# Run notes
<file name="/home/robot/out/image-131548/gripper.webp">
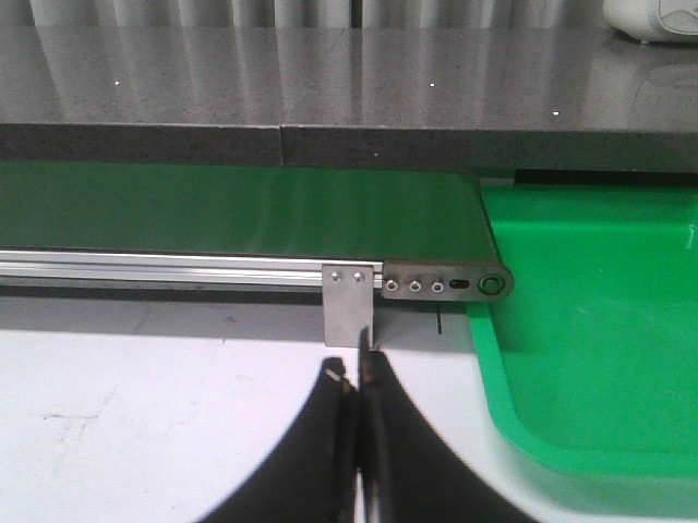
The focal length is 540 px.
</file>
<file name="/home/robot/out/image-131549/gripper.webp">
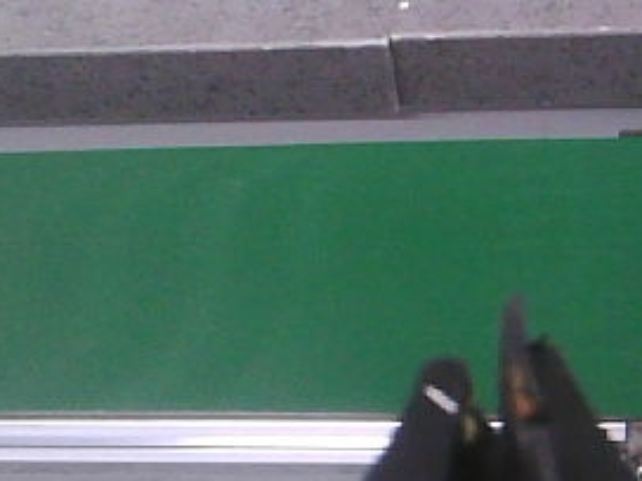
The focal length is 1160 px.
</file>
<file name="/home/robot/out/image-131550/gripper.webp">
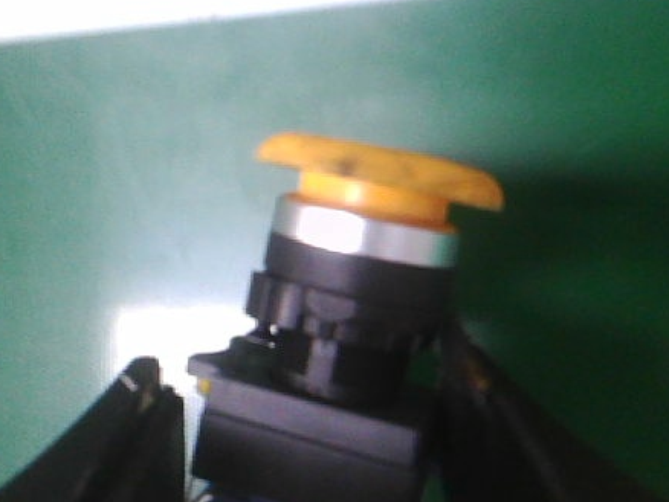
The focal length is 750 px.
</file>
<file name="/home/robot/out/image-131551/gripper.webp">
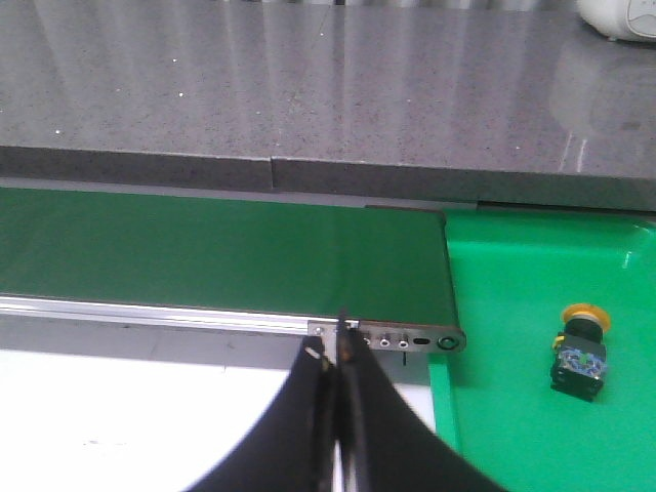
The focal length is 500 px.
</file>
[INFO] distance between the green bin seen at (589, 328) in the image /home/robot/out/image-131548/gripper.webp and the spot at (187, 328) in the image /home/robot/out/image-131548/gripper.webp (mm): 291
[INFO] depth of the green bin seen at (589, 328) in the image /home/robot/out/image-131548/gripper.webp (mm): 386
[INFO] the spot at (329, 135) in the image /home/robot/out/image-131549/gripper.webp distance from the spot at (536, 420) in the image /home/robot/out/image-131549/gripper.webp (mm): 462
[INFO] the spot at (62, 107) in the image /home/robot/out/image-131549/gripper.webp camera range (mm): 574
